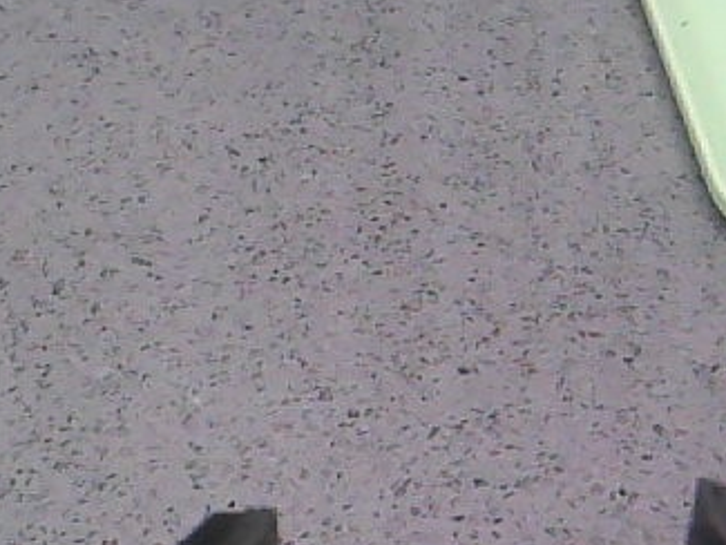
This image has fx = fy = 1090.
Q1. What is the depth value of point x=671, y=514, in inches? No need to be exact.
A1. 10 inches.

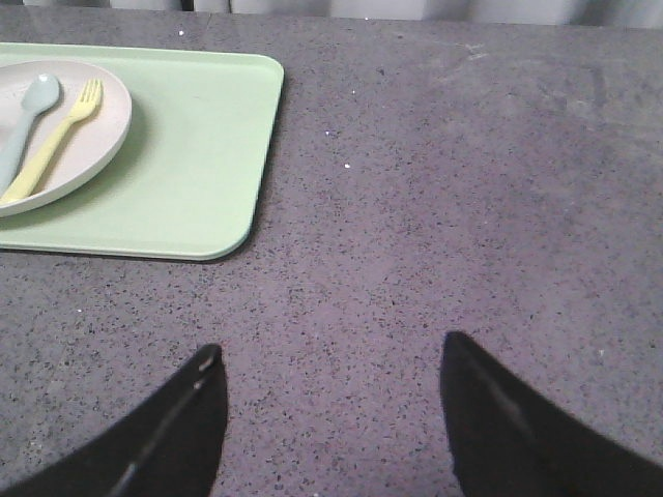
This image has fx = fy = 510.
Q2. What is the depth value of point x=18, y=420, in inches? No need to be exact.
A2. 12 inches.

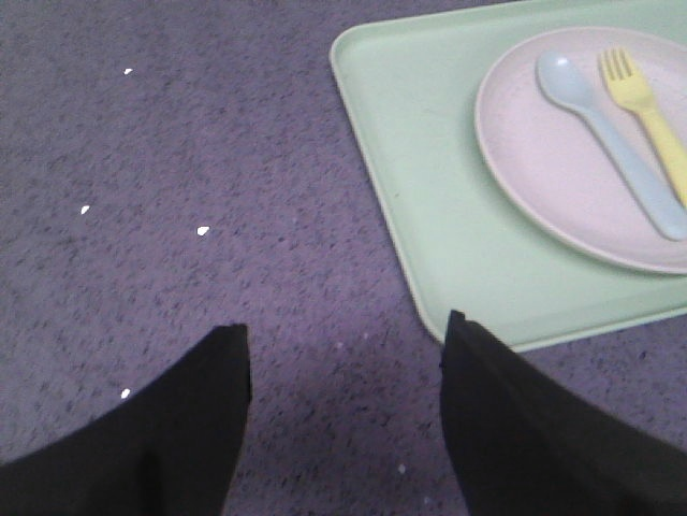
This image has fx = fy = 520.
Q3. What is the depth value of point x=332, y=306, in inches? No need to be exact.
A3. 12 inches.

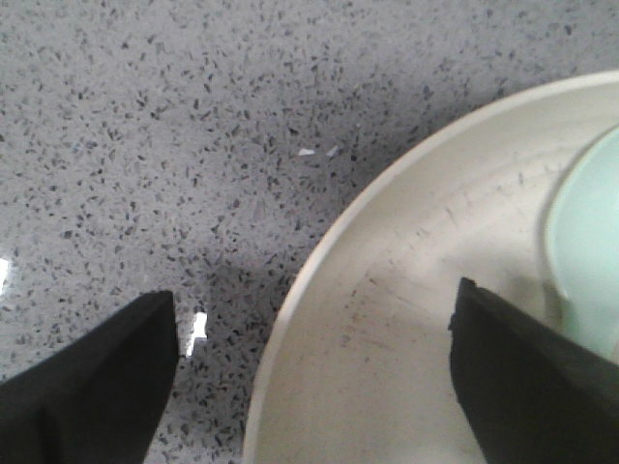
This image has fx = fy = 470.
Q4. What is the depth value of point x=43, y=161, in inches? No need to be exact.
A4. 6 inches.

